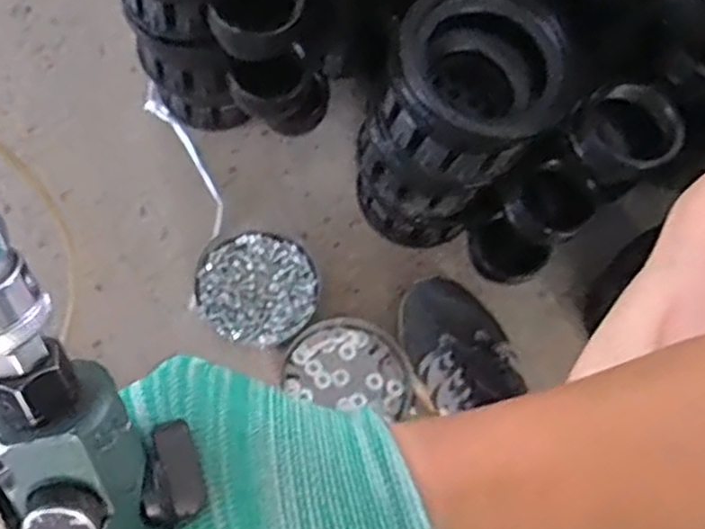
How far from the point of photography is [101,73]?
827 mm

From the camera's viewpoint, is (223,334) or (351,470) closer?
(351,470)

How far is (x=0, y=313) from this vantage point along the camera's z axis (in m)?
0.152

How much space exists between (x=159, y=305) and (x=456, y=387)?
1.052 ft

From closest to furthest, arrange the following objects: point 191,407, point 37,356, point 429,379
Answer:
1. point 37,356
2. point 191,407
3. point 429,379

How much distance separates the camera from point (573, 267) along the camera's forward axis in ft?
2.651

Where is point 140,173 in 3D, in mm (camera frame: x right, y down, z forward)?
(-245, -106, 806)

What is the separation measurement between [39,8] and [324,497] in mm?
835

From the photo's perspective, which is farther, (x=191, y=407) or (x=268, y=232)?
(x=268, y=232)

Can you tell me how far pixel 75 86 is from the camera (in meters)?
0.821

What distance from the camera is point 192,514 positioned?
19.7 cm

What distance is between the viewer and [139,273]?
0.767m

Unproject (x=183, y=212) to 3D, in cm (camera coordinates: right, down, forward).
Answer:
(-19.1, -5.9, 79.3)

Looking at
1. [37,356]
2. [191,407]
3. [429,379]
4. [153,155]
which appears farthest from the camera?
[153,155]

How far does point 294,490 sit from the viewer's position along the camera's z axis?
0.204m

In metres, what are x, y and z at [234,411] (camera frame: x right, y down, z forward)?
(-0.036, 0.045, 0.213)

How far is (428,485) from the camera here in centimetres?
21.9

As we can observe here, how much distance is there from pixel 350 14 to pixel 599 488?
0.652m

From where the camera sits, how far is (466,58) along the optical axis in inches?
25.90

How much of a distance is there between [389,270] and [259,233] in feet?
0.496

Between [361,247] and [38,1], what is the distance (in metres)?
0.503

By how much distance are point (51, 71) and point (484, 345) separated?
1.928ft
